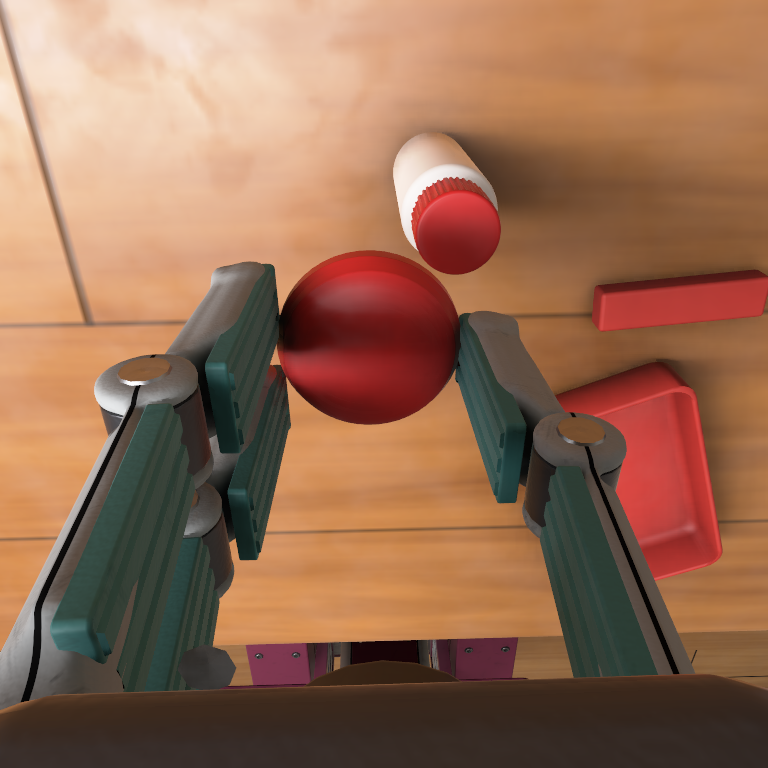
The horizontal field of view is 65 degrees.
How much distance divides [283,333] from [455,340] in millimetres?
40

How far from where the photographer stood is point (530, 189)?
26.7 centimetres

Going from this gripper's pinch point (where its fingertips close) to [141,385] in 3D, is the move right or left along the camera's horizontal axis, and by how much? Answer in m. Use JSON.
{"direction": "left", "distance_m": 0.033}

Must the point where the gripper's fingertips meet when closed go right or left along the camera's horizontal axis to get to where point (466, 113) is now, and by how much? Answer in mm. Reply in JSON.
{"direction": "right", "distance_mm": 37}

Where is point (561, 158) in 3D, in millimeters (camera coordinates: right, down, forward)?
(77, -97, 260)

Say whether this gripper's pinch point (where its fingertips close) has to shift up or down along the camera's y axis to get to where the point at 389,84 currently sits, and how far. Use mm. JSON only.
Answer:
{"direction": "up", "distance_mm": 121}

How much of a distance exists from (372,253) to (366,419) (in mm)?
40

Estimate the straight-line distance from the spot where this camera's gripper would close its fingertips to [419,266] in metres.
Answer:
0.029

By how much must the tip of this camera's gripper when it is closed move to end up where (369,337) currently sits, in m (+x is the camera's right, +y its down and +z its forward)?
(0.000, -0.011, 0.003)

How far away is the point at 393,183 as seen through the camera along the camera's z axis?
10.39 inches

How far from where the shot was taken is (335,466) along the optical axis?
0.342 meters

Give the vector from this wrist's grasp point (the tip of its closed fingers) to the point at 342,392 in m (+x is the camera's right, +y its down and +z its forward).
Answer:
(-0.007, 0.002, 0.010)

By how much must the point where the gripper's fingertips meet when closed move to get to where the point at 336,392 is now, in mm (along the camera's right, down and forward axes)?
(-8, 2, 10)

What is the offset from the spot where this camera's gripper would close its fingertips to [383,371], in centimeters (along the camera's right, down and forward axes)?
(0.3, -0.3, 0.8)

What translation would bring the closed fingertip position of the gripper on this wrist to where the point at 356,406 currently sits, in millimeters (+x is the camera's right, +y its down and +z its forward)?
(-4, 5, 12)

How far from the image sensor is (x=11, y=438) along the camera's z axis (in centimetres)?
32.7

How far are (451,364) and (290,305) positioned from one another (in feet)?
0.130

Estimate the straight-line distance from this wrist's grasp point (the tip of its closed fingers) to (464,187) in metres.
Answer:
0.076

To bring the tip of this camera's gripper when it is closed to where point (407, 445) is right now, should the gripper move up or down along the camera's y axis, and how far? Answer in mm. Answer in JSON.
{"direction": "down", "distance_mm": 34}

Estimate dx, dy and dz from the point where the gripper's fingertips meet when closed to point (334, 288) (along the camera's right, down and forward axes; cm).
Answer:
(-0.8, -2.1, -0.2)
